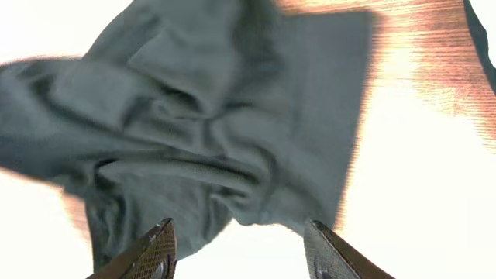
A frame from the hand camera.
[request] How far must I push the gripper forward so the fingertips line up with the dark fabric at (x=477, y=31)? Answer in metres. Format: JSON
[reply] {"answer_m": 0.120}
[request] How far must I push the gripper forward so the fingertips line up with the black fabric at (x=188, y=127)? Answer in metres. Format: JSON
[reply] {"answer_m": 0.193}
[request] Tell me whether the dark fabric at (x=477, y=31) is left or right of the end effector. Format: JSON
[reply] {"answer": "right"}
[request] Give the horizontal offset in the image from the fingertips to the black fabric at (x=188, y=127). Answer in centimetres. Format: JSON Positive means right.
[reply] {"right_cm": -6.6}
